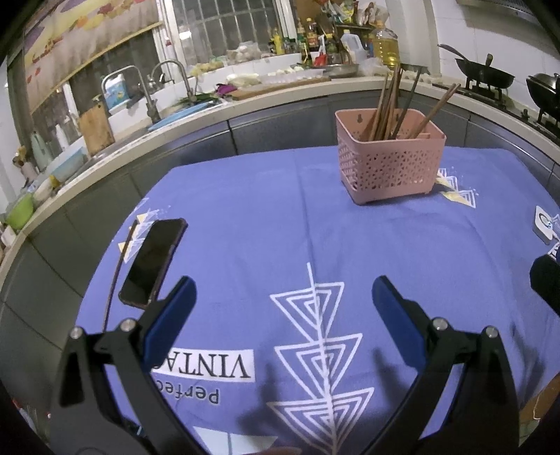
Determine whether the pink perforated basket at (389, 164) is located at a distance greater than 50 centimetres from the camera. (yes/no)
No

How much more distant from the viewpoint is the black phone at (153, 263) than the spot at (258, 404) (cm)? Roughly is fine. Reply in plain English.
The extra depth of the black phone at (153, 263) over the spot at (258, 404) is 13 centimetres.

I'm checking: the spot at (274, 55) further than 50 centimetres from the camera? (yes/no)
Yes

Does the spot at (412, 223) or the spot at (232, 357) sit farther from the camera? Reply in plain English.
Comparing the spot at (232, 357) and the spot at (412, 223), the more distant object is the spot at (412, 223).

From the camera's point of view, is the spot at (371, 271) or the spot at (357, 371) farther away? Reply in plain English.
Measured from the camera, the farther of the spot at (357, 371) and the spot at (371, 271) is the spot at (371, 271).

